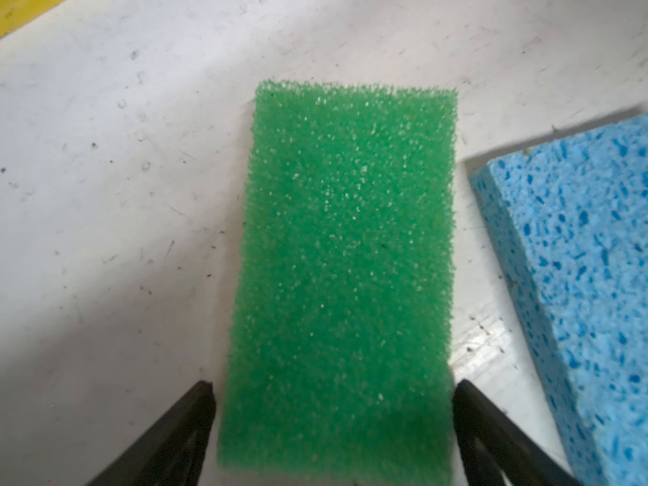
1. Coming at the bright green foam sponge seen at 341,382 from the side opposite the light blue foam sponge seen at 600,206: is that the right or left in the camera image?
left
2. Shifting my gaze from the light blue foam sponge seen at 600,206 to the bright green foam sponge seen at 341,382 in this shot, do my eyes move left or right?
left
